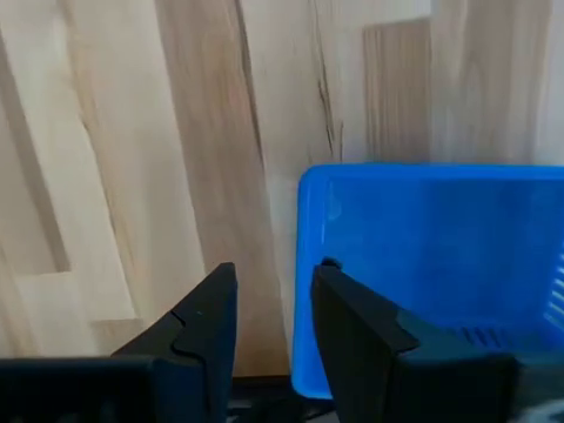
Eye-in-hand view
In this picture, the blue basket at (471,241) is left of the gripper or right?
Right
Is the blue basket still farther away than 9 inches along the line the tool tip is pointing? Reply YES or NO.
NO
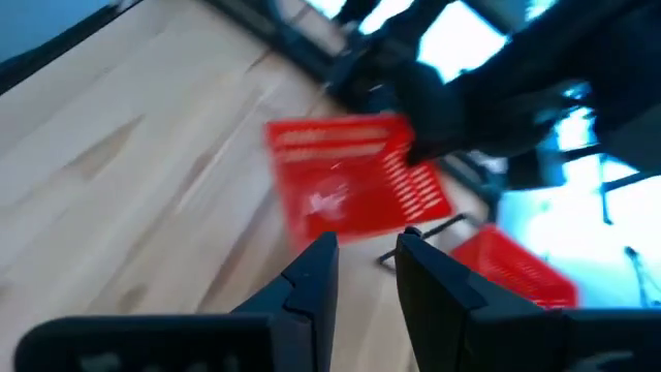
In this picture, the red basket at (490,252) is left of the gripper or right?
Right
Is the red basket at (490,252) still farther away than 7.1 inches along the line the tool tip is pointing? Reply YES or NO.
YES
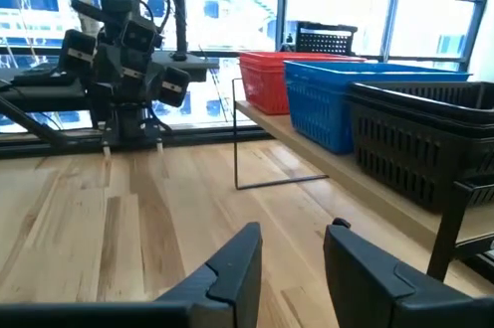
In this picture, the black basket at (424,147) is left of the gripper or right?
Right
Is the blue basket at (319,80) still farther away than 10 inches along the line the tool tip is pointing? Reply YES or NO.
NO
